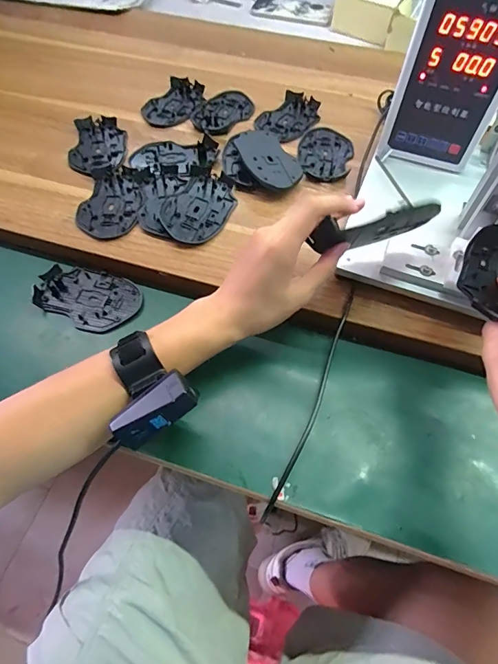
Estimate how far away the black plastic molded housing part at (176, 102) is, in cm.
59.1
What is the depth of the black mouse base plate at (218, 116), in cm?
58.3
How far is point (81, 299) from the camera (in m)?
0.434
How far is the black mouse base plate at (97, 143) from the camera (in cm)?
53.5
